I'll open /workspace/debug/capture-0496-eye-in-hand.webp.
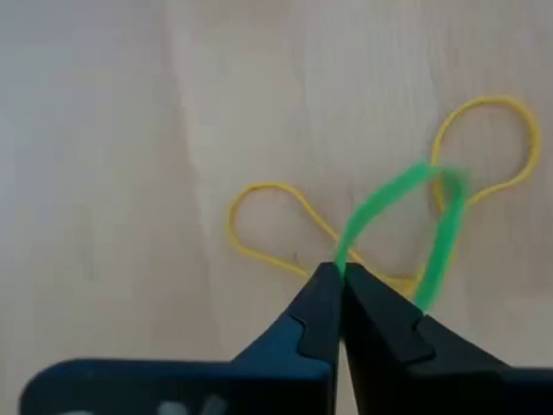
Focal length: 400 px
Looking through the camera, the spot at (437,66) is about 14 centimetres away.
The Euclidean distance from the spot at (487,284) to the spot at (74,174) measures 16 centimetres.
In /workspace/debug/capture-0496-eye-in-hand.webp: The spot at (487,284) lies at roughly 13 centimetres from the camera.
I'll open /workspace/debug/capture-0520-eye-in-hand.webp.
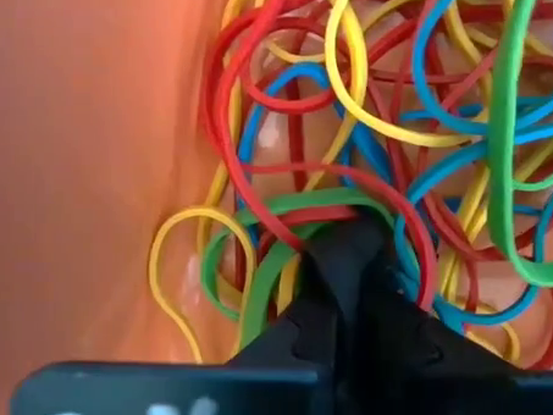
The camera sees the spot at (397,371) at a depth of 6 centimetres.
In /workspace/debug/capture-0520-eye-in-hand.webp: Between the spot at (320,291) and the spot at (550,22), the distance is 8 centimetres.
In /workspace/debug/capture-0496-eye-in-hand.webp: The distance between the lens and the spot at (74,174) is 16 centimetres.
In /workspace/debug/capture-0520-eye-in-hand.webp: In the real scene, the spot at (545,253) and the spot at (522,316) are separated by 2 centimetres, point to point.
